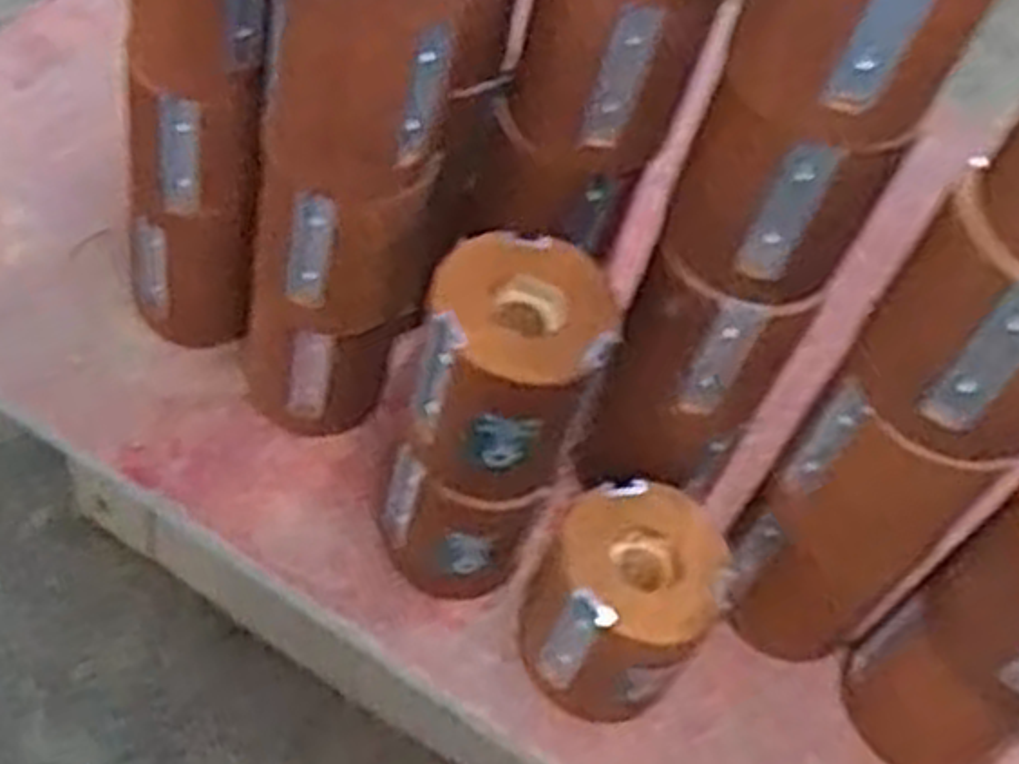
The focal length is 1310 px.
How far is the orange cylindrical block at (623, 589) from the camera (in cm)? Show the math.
Opposite edges: (626, 484), (626, 722)
Real span ≈ 11.1 cm
Apparent span = 722 − 484 = 238 px
Distance = focal length × real span ÷ apparent span = 1310 × 11.1 ÷ 238 = 61.1 cm
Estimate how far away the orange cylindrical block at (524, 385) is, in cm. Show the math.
Opposite edges: (509, 234), (509, 501)
Real span ≈ 11.8 cm
Apparent span = 501 − 234 = 267 px
Distance = focal length × real span ÷ apparent span = 1310 × 11.8 ÷ 267 = 57.9 cm
